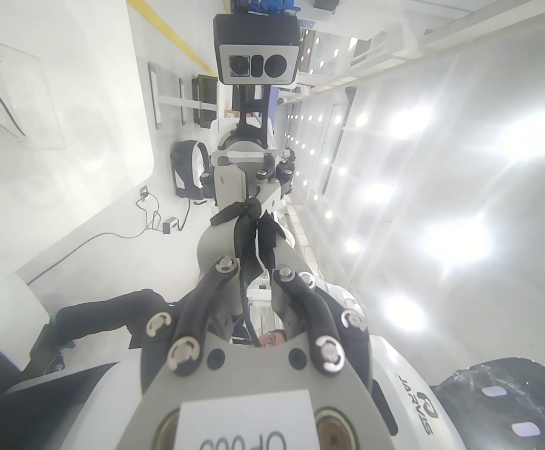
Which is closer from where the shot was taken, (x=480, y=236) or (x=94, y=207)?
(x=94, y=207)

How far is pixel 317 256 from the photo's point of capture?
595.0cm

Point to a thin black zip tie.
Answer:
(246, 311)

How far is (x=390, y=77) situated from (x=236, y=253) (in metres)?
6.436

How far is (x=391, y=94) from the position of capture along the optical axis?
448.3 centimetres

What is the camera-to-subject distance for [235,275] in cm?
9.3

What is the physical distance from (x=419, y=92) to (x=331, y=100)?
9.504 feet

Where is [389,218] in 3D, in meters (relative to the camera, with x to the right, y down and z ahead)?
(2.962, -0.122, 4.425)

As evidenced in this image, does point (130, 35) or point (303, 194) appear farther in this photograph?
point (303, 194)

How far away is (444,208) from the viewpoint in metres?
3.475

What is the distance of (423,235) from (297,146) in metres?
4.792

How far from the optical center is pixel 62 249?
1.002 metres

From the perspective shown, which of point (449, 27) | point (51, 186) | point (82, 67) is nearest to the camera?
point (51, 186)

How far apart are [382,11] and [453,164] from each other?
144.98 inches

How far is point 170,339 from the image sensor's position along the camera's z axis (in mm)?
69

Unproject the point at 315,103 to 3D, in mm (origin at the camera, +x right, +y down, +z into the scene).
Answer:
(1845, -4138, 6547)

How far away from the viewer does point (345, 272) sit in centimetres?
543.7

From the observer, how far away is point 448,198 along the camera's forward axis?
3.437m
